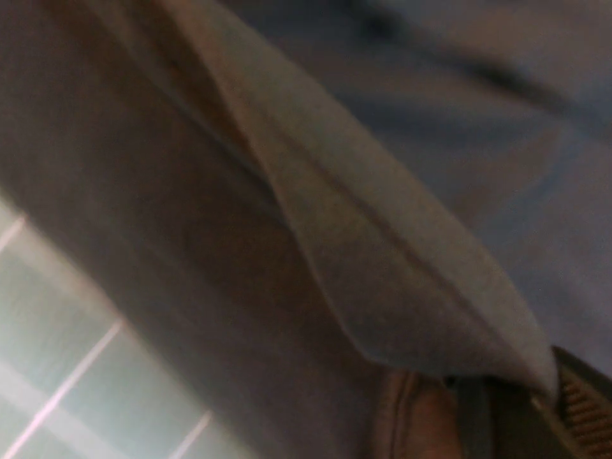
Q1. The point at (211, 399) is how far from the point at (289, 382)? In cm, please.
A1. They're about 2.9 cm apart.

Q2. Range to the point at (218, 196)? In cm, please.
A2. Maybe 20.4 cm.

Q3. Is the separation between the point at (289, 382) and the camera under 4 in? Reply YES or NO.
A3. NO

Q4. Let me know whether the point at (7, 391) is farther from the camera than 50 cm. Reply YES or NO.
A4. NO

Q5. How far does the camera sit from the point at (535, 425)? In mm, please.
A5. Roughly 83 mm.

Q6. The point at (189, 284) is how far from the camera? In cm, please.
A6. Maybe 20.5 cm.

